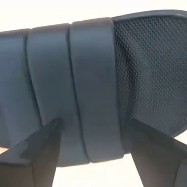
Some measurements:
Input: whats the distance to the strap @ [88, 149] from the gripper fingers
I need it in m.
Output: Approximately 0.023 meters
